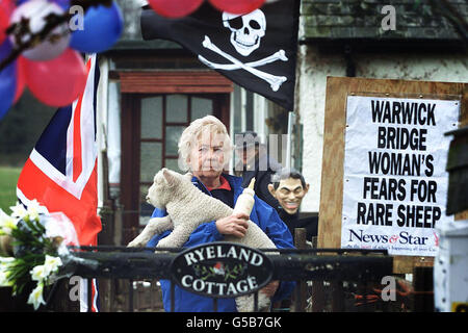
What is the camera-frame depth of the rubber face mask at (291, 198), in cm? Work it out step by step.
Opposite edges: (270, 185), (302, 201)
Actual size across the view ~ 27.6 cm
Size in the image = sqrt((302 - 270)**2 + (201 - 185)**2) = 36 px
Focal length ~ 1230 px
Depth = focal length * actual size / size in the image = 1230 * 27.6 / 36 = 943.0 cm
